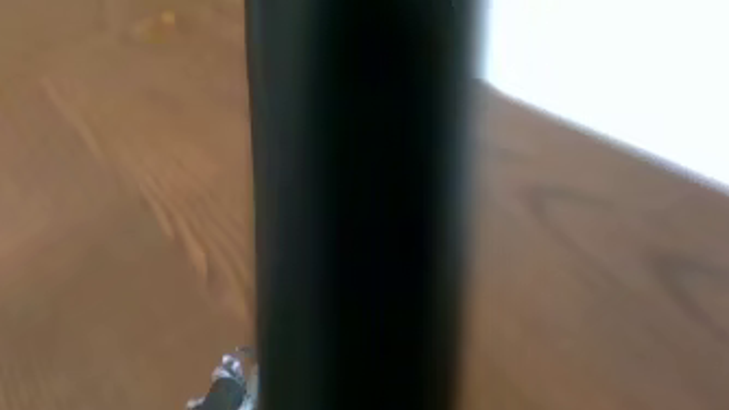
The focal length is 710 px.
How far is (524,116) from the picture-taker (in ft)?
2.196

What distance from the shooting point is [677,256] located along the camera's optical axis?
20.03 inches

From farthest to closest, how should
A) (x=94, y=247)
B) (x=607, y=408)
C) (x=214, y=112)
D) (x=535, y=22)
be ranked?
(x=214, y=112) > (x=535, y=22) > (x=94, y=247) > (x=607, y=408)

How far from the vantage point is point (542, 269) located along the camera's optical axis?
50.9 cm

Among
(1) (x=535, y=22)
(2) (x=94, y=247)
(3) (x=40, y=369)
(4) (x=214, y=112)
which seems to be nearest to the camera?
(3) (x=40, y=369)

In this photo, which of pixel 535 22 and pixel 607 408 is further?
pixel 535 22

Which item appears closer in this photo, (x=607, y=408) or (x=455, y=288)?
(x=607, y=408)

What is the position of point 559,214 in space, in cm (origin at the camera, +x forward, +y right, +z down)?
(55.4, 14.4, 0.7)

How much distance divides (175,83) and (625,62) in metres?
0.476

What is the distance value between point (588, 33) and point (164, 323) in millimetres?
406

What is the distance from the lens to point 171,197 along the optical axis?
61.8 cm

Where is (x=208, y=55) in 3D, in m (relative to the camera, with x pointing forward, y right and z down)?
(0.853, -0.193, -0.185)

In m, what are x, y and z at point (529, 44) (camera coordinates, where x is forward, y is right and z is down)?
(0.655, 0.145, -0.145)

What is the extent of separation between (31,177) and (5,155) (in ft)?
0.213

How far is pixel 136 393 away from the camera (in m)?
0.446

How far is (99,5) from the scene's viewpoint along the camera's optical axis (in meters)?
0.889

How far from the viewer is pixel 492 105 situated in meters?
0.689

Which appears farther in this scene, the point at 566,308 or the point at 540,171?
the point at 540,171

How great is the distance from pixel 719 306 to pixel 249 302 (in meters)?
0.304

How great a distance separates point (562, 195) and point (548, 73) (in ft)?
0.442

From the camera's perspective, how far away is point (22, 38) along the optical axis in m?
0.848

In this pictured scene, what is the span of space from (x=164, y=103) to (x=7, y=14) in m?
0.262

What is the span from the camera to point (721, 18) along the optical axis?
50.8cm
